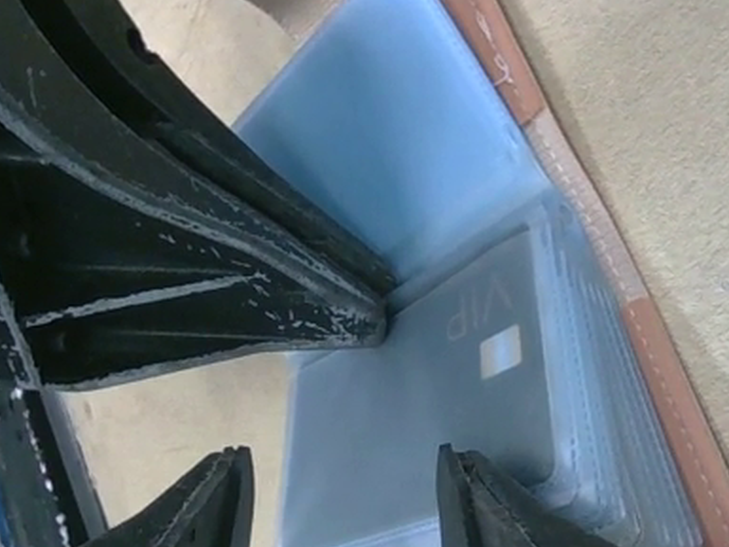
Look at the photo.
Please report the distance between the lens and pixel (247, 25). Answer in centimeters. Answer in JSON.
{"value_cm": 25.6}

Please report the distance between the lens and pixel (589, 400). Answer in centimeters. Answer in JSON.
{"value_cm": 14.3}

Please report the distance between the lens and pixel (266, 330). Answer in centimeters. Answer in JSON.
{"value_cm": 18.7}

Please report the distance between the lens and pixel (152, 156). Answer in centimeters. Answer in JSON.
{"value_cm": 15.4}

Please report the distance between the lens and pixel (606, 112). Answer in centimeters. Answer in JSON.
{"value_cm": 16.6}

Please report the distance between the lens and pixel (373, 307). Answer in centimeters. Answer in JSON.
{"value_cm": 18.5}

